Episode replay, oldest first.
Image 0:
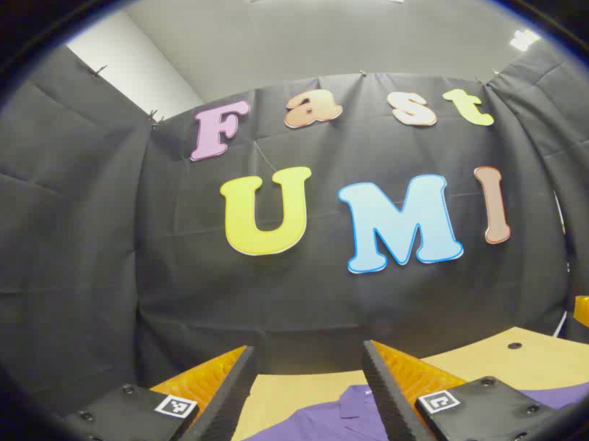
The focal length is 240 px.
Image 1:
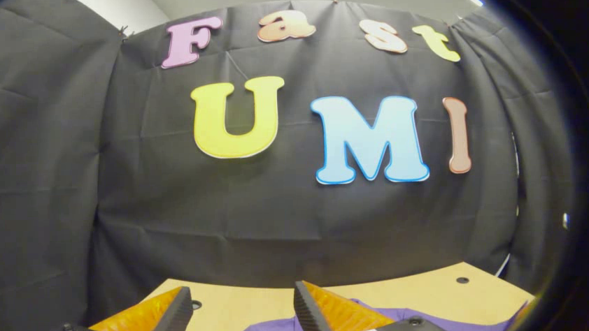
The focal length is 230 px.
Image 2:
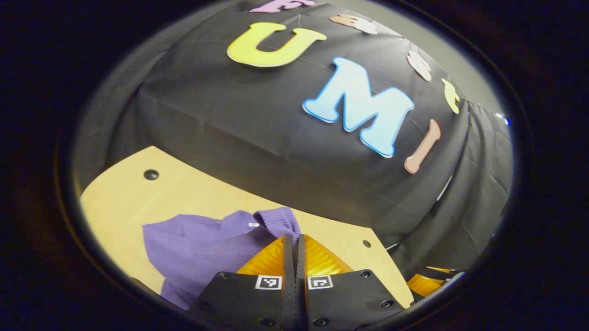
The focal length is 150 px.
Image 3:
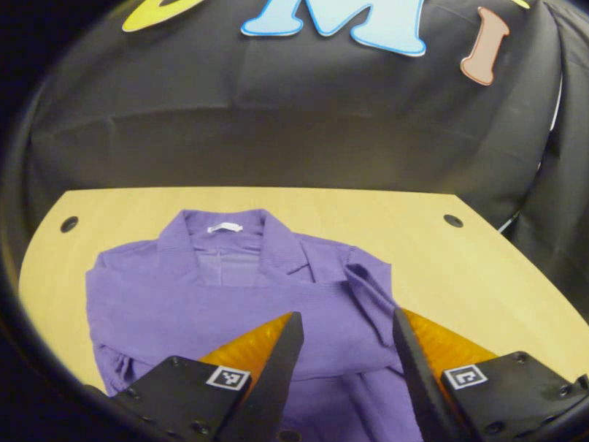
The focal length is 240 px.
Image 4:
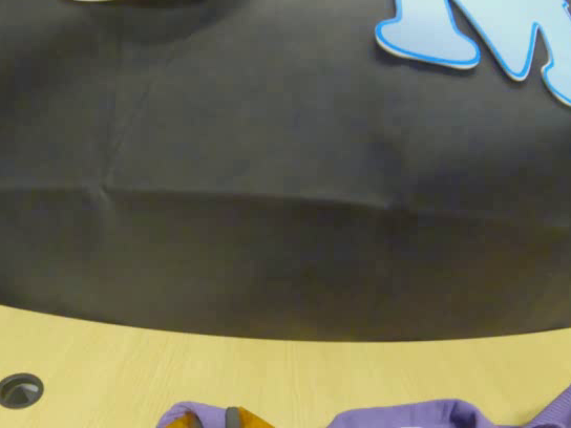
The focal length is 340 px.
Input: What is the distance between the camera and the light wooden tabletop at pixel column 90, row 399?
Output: By my estimate, the light wooden tabletop at pixel column 90, row 399 is 9.6 inches from the camera.
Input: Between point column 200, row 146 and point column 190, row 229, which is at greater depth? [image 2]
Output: From the camera's viewpoint, the farther of point column 200, row 146 and point column 190, row 229 is point column 200, row 146.
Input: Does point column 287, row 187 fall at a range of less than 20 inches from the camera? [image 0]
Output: nope
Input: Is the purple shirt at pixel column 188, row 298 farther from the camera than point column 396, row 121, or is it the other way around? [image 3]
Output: Of the pair the purple shirt at pixel column 188, row 298 and point column 396, row 121, the one farther out is point column 396, row 121.
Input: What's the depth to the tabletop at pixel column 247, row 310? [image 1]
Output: The tabletop at pixel column 247, row 310 is at a depth of 19.3 inches.
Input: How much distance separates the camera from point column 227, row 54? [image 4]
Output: The estimated depth of point column 227, row 54 from the camera is 13.2 inches.
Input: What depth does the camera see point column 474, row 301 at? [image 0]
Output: By my estimate, point column 474, row 301 is 23.6 inches from the camera.
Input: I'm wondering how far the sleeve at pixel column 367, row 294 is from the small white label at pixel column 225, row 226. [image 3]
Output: The real-world distance between the small white label at pixel column 225, row 226 and the sleeve at pixel column 367, row 294 is approximately 9.9 inches.
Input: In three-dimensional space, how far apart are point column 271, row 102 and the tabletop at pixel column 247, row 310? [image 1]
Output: The direct distance between point column 271, row 102 and the tabletop at pixel column 247, row 310 works out to 31.4 inches.
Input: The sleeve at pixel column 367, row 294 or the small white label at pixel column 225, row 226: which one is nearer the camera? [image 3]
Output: Between the sleeve at pixel column 367, row 294 and the small white label at pixel column 225, row 226, the lens is nearest to the sleeve.
